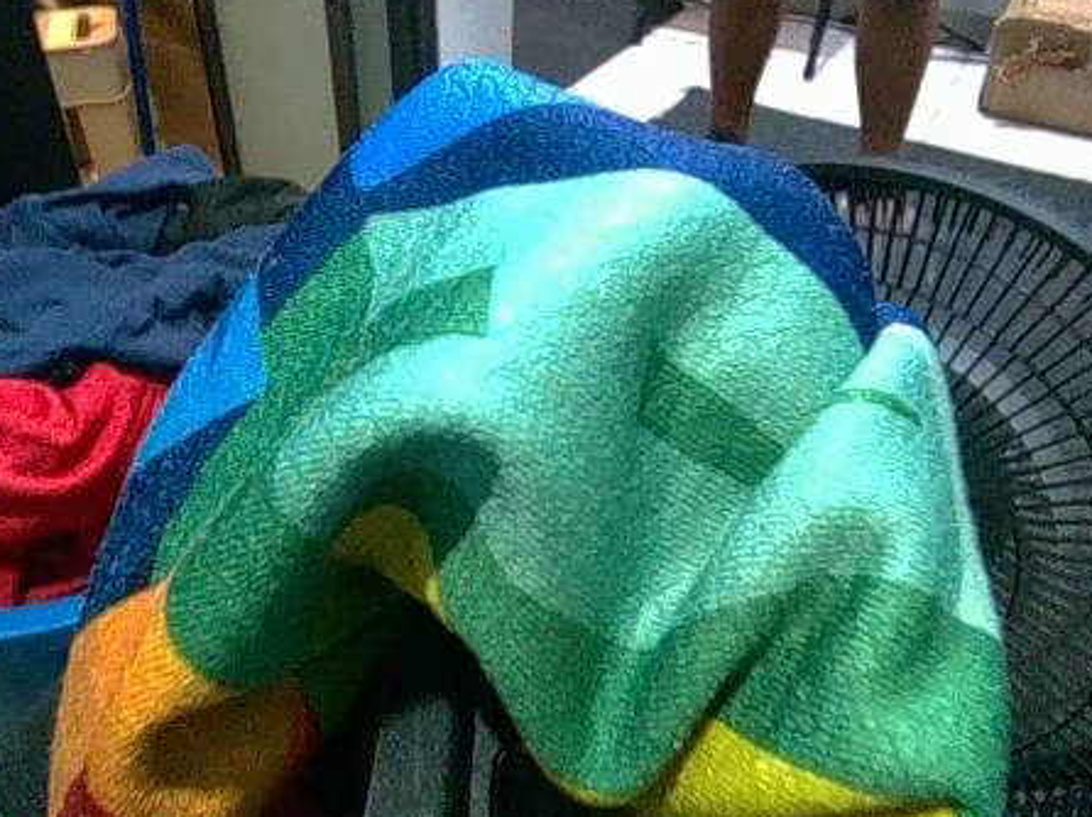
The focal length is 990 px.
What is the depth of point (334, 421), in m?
0.06
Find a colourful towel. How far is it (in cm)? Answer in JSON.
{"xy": [591, 451], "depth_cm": 6.3}
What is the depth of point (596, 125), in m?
0.07
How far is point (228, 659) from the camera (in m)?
0.07
